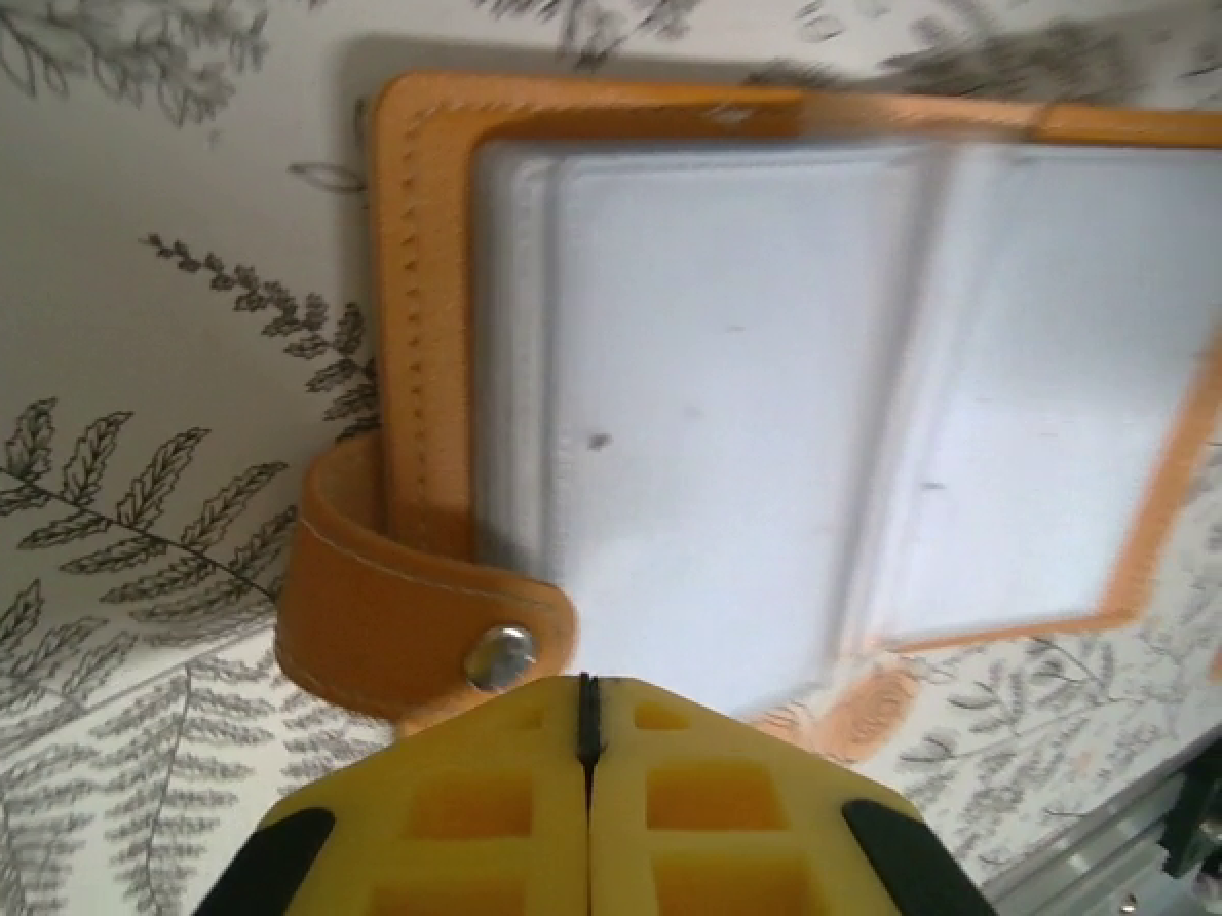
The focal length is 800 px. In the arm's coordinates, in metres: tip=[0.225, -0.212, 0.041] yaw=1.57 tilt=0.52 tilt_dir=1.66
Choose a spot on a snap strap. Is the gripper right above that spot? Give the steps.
Snap strap: at (422, 627)
Where the gripper would land: (484, 590)
Error right in the picture ≈ -0.016 m
Error up in the picture ≈ 0.013 m (measured parallel to the ground, though from here the point appears below the landing spot)
Picture right, in the arm's axes = (cos(yaw), sin(yaw)) = (cos(1.57), sin(1.57)) = (0.001, 1.000)
Picture up, in the arm's axes = (-sin(yaw), cos(yaw)) = (-1.000, 0.001)
Move = error right · picture right + error up · picture up = -0.016 · (0.001, 1.000) + 0.013 · (-1.000, 0.001) = (-0.013, -0.016) m
Goal = tip + move = (0.225, -0.212) + (-0.013, -0.016) = (0.212, -0.228) m
Length of the move = √((-0.013)² + (-0.016)²) = 0.021 m
Lined up (within 0.02 m)? 0.021 ≥ 0.02, so no
